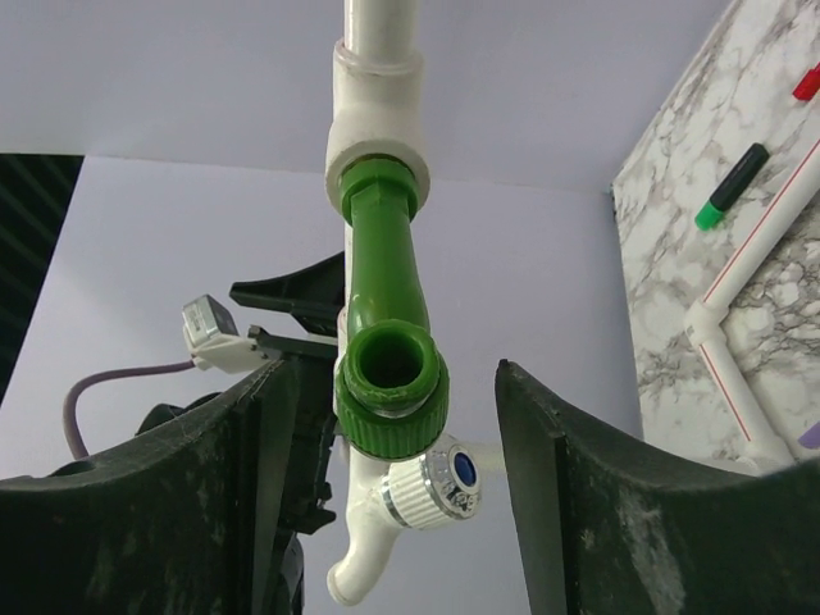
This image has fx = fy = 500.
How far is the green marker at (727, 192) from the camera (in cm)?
50.5
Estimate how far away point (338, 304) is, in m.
0.339
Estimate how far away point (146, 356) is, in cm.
73.4
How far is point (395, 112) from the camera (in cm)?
17.8
